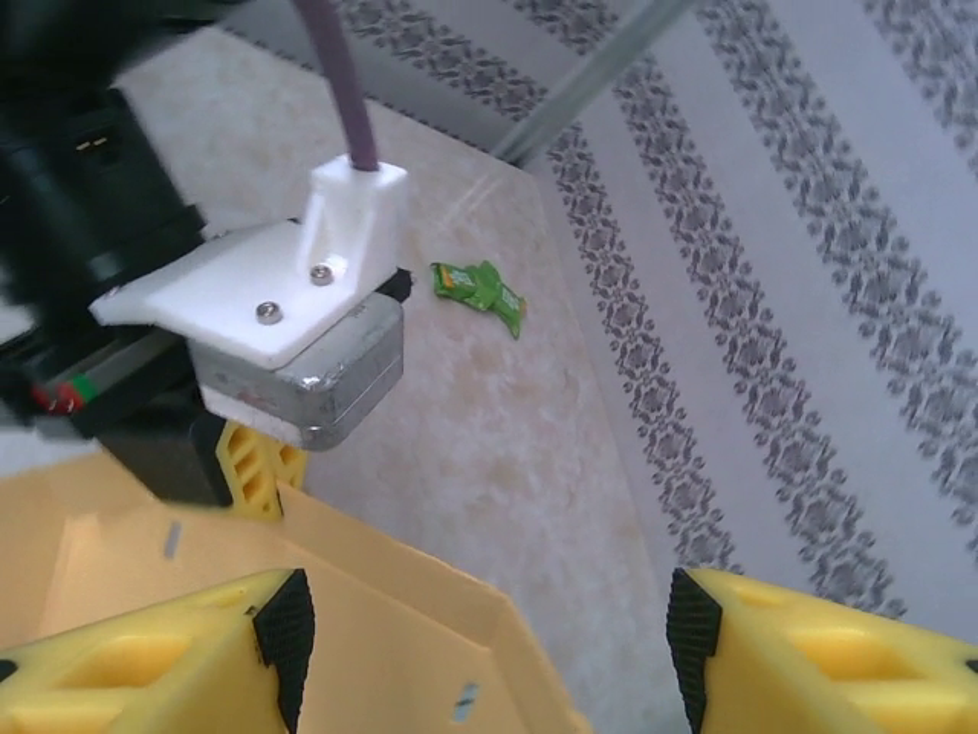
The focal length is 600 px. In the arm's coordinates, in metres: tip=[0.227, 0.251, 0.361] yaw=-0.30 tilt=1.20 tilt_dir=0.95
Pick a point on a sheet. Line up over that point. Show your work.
Sheet: at (367, 612)
Spot straight below the gripper: below the image
Gap right in the image ≈ 0.059 m
Gap up in the image ≈ 0.038 m
Image right, in the arm's axes = (cos(yaw), sin(yaw)) = (cos(-0.30), sin(-0.30)) = (0.955, -0.296)
Image up, in the arm's axes = (-sin(yaw), cos(yaw)) = (0.296, 0.955)
Move = gap right × image right + gap up × image up = 0.059 × (0.955, -0.296) + 0.038 × (0.296, 0.955) = (0.068, 0.019) m
Target = tip + move = (0.227, 0.251) + (0.068, 0.019) = (0.295, 0.270) m
Distance to move = √(0.068² + 0.019²) = 0.071 m
Lined up before the move (within 0.02 m)? 0.071 ≥ 0.02, so no
